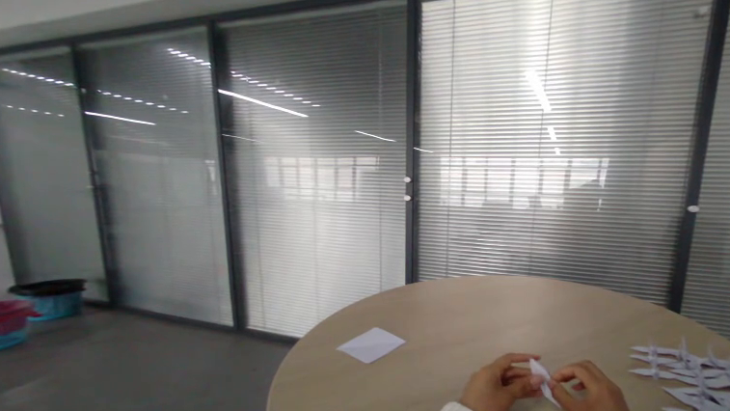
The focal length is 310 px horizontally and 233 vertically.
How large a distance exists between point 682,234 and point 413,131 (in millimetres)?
1193

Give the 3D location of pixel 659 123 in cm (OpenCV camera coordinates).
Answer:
(101.4, -41.5, 84.7)

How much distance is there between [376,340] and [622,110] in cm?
132.6

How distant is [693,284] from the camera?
2.505 ft

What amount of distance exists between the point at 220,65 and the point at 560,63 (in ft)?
5.777

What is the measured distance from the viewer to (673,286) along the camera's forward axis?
805 millimetres

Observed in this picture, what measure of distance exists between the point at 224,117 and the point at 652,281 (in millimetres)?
2358

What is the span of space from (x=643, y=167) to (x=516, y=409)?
3.852 feet

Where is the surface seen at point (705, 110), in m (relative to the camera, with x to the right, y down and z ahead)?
(1.113, -0.454, 0.747)

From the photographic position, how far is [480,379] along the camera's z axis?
0.328 m

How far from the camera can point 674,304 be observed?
2.607ft

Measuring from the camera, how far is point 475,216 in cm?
124.8

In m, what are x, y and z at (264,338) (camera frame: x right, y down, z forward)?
(-0.613, 1.158, 2.327)

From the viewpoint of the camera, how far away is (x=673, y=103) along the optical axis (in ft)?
2.726

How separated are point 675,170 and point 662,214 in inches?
8.61

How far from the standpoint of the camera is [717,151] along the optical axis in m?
0.721

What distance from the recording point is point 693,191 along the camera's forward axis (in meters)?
0.757

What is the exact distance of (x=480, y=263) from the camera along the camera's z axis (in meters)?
1.285
